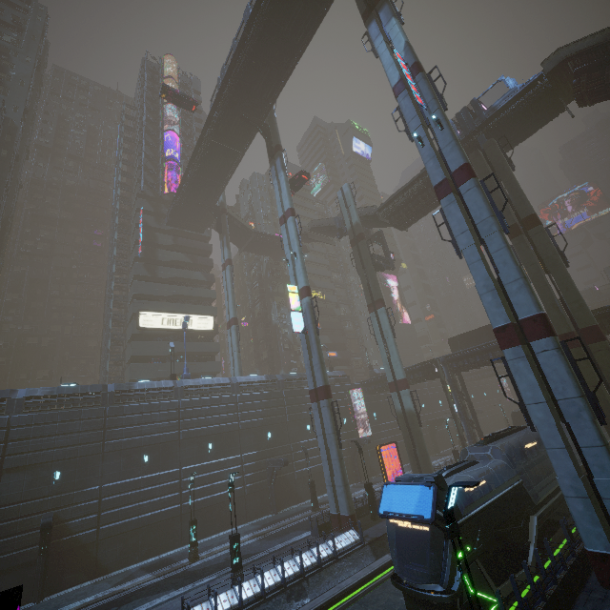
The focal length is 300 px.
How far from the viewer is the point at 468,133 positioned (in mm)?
28812

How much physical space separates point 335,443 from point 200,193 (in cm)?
3851

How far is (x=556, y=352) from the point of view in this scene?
12961 mm

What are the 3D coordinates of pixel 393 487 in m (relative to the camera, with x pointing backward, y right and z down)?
(-12.66, 3.66, 7.58)

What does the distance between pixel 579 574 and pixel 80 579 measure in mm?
29645

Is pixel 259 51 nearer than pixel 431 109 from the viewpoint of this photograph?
No

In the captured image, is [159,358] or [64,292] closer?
[159,358]

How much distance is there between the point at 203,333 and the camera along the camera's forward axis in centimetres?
4650

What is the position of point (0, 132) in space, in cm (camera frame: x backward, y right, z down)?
(-4300, -4293, -2439)

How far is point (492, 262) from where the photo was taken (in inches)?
620

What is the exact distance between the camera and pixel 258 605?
1466 cm

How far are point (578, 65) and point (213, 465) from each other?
45487mm

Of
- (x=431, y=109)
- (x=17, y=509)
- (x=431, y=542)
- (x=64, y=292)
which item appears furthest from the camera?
(x=64, y=292)

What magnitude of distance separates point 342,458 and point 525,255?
20.7 metres

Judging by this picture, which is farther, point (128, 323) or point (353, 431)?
point (128, 323)

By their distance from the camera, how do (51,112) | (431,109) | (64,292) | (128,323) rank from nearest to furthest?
1. (431,109)
2. (128,323)
3. (64,292)
4. (51,112)

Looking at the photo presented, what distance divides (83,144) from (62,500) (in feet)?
276

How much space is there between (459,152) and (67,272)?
7435cm

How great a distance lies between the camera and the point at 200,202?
4569 centimetres

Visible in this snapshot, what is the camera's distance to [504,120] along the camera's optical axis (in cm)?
2708

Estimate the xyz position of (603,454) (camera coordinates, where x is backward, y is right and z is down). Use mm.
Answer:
(-11586, 11351, 5666)

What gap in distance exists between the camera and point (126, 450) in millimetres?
26000

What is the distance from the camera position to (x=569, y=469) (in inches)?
485
